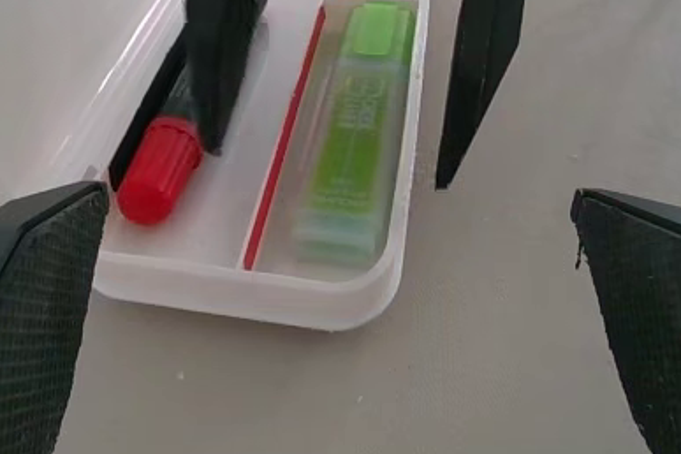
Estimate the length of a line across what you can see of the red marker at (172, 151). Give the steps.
Real span ≈ 1.8 cm
Edge pixels: (143, 136), (198, 164)
Apparent span = √((198 - 143)² + (164 - 136)²) = 62 px
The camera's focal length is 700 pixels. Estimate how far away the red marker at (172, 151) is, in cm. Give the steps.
Depth = focal length × real span / apparent span = 700 × 1.8 / 62 = 20.3 cm
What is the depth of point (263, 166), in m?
0.213
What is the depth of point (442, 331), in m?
0.184
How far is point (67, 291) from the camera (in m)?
0.087
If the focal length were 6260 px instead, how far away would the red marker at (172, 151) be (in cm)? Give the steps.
Depth = focal length × real span / apparent span = 6260 × 1.8 / 62 = 181.7 cm
